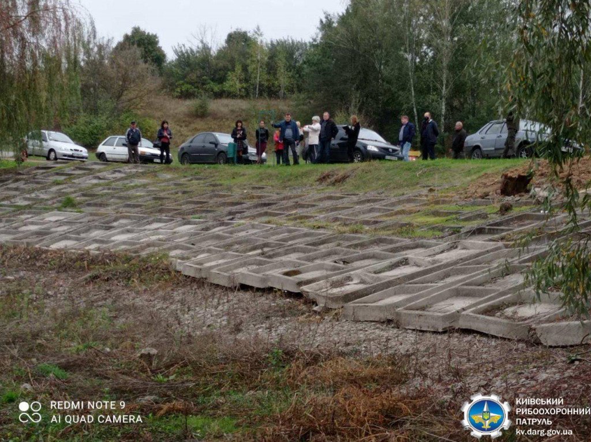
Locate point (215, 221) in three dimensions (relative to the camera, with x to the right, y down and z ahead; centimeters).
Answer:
(-168, 1, 1584)

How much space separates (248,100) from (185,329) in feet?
160

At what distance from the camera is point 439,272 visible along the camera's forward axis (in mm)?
9797

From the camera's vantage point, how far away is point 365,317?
29.0 ft

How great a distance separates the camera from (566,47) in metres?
5.75

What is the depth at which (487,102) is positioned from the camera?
3581 cm

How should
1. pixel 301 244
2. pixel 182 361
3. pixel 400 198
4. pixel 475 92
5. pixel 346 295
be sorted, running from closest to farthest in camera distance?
1. pixel 182 361
2. pixel 346 295
3. pixel 301 244
4. pixel 400 198
5. pixel 475 92

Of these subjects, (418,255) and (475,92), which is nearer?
(418,255)

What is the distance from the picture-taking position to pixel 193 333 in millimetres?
8797

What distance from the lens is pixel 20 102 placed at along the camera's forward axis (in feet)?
71.7

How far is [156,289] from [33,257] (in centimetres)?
418

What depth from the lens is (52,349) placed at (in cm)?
789

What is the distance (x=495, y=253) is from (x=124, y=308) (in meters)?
5.21

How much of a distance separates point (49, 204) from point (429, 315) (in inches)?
581

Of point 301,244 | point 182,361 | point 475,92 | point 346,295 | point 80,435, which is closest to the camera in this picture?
point 80,435

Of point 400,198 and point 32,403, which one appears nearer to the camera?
point 32,403

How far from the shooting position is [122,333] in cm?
885

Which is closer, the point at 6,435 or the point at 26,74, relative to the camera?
the point at 6,435

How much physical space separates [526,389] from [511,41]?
2751mm

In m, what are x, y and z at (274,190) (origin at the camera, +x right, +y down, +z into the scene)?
(-0.54, -0.79, 19.27)

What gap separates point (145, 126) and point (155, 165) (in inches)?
983

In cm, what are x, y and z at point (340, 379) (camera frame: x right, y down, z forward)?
(39, 137, 650)

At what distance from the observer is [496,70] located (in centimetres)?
621
